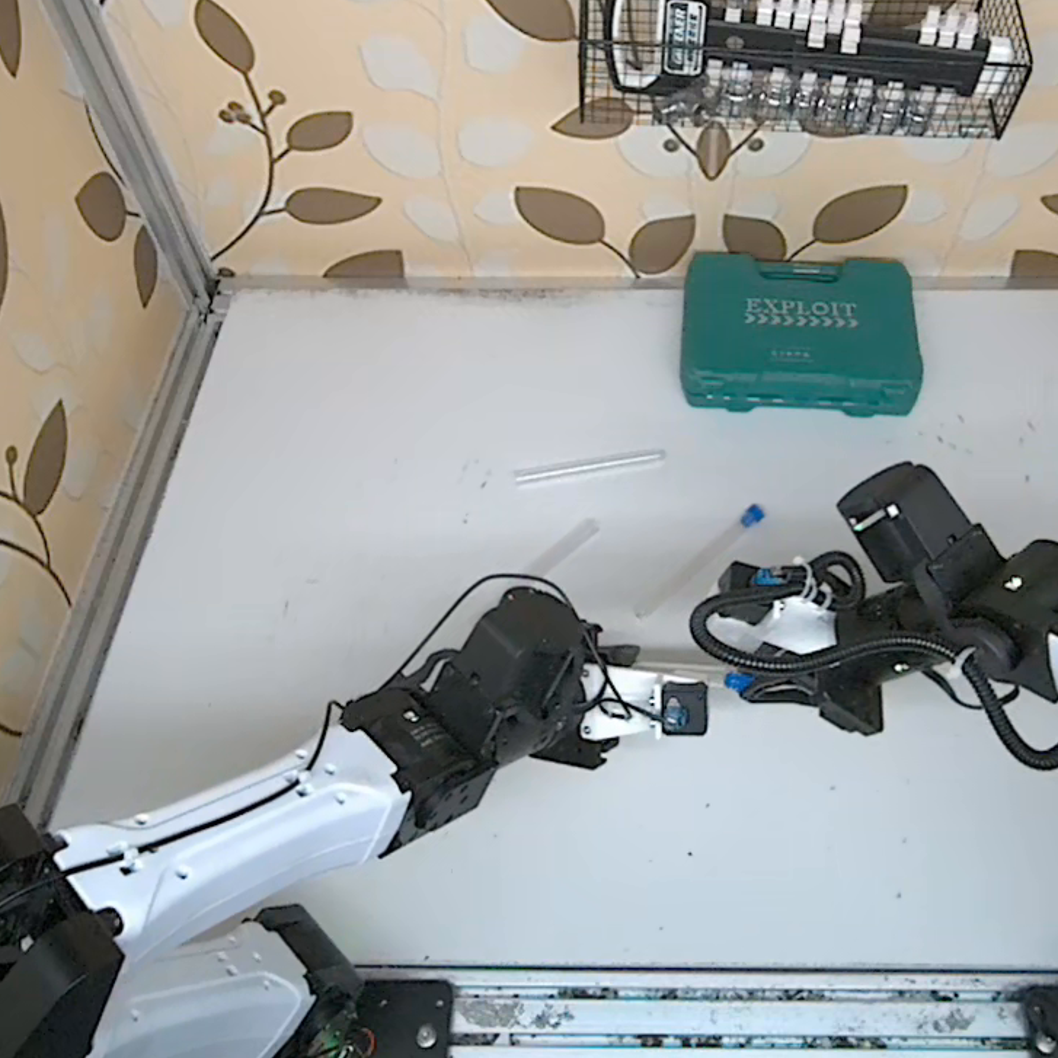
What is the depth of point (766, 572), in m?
0.684
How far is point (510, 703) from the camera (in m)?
0.664
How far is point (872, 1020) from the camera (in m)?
0.768
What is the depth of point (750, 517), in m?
1.026
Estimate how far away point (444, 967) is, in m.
0.794
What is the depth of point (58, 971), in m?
0.416
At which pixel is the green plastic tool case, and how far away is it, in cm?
(860, 352), 111.0 cm
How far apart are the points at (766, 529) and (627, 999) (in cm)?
42.0
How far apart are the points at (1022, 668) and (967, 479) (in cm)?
48.8
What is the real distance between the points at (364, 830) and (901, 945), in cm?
46.0
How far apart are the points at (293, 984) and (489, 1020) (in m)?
0.198
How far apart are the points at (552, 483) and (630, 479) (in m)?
0.078
